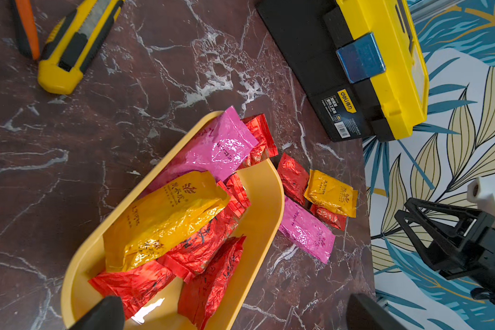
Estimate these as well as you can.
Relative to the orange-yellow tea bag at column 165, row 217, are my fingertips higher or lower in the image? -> lower
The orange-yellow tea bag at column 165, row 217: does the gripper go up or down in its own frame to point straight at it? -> down
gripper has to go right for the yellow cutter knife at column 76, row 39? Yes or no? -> no
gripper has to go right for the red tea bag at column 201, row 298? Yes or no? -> no
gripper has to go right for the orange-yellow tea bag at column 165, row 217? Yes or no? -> no
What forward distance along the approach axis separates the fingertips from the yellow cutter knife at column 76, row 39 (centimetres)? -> 18.9 centimetres
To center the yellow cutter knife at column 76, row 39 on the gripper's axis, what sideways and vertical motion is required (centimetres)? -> left by 14.8 centimetres / up by 9.0 centimetres
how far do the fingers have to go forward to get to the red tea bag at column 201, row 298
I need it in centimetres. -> 10.6 centimetres
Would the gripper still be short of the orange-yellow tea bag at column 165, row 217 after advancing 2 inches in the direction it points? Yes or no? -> yes
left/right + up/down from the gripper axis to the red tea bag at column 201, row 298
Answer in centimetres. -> left by 3.5 centimetres / down by 14.1 centimetres
